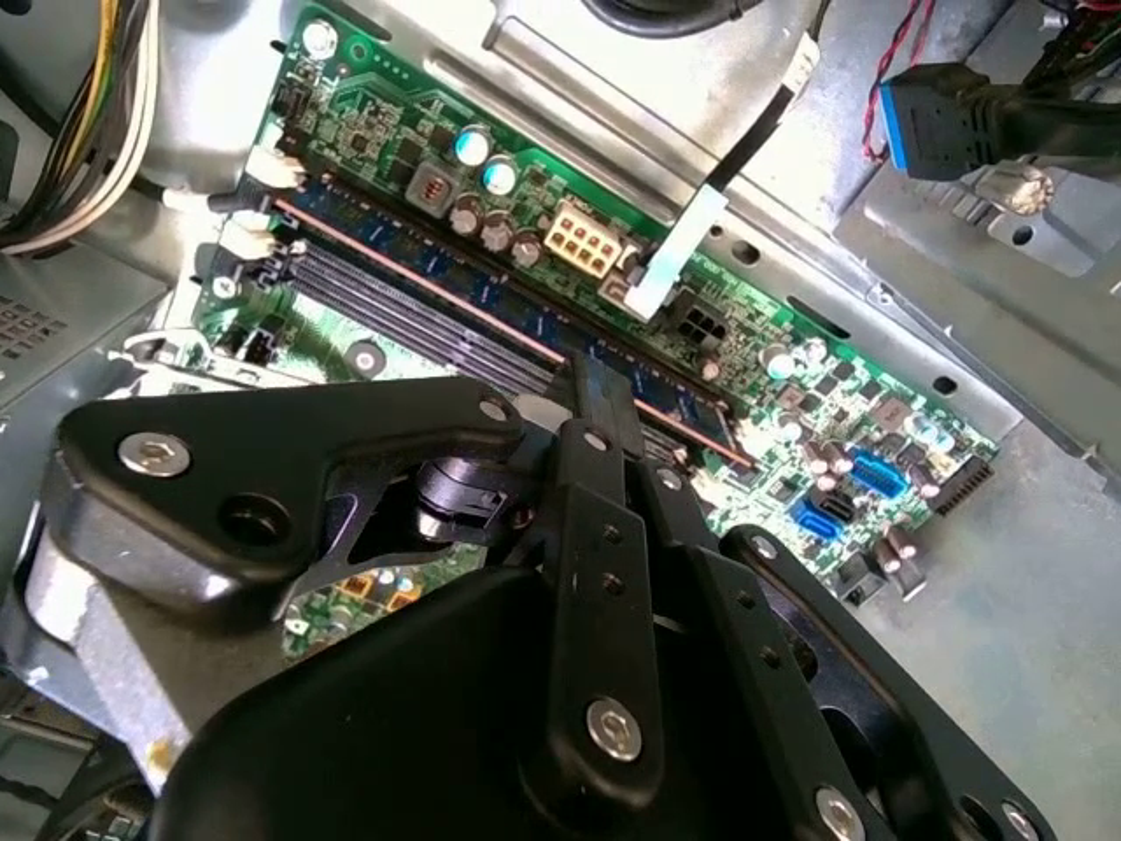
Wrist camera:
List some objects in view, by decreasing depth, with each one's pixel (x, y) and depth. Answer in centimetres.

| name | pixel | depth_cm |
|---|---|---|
| green motherboard | [423, 233] | 18.1 |
| multicolored wire bundle | [98, 146] | 17.9 |

